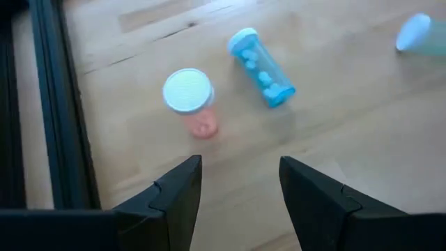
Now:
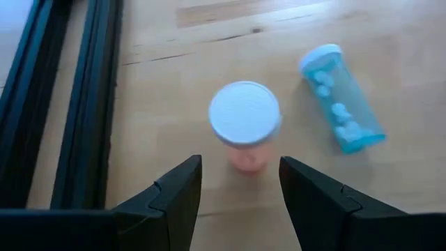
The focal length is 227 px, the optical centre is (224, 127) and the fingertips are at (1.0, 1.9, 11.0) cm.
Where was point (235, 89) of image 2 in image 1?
[178, 76]
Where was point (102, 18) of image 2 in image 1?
[50, 37]
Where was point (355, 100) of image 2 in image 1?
[273, 67]
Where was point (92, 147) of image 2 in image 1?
[75, 147]
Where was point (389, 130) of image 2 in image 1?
[301, 84]
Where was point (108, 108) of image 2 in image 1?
[79, 114]
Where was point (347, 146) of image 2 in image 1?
[272, 102]
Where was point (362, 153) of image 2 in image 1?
[284, 105]
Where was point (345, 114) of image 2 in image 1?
[269, 79]
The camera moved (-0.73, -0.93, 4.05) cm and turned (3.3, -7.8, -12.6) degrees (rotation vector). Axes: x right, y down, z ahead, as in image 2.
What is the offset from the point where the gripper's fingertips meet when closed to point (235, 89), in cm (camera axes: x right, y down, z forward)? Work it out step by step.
Same point in image 1: (178, 76)
Lens distortion: small
Corrected for the turn = (178, 76) rotated by (-3.3, 7.8, 12.6) degrees = (220, 85)
Shift in x = 220 - 235 = -15 px
Pixels from centre = 220 - 224 = -4 px
Depth = (focal length · move right - pixels from centre · move ahead) / shift = (227 · (-0.73) - (-4) · 4.05) / (-15) = (-165.71 - (-16.2)) / (-15) = -149.51 / (-15) = 10.0 cm
Right of the camera = (x - centre x) · depth / focal length = (235 - 224) · 10.0 / 227 = 0.5 cm
Down from the camera = (y - centre y) · depth / focal length = (89 - 127) · 10.0 / 227 = -1.7 cm
Offset = (right, down, depth) - fingertips = (0.5, -1.7, 10.0) - (1.0, 1.9, 11.0) = (-0.5, -3.6, -1.0) cm
Would closing now pinch that exact spot? no
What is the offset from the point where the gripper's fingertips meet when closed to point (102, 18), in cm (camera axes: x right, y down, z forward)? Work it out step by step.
Same point in image 1: (50, 37)
Lens distortion: small
Corrected for the turn = (50, 37) rotated by (-3.3, 7.8, 12.6) degrees = (117, 30)
Shift in x = 117 - 102 = 15 px
Pixels from centre = 117 - 224 = -107 px
Depth = (focal length · move right - pixels from centre · move ahead) / shift = (227 · (-0.73) - (-107) · 4.05) / 15 = (-165.71 - (-433.35)) / 15 = 267.64 / 15 = 17.8 cm
Right of the camera ≈ -9.7 cm
Down from the camera ≈ -8.7 cm
Offset = (right, down, depth) - fingertips = (-9.7, -8.7, 17.8) - (1.0, 1.9, 11.0) = (-10.7, -10.6, 6.8) cm
Would closing now pinch that exact spot? no
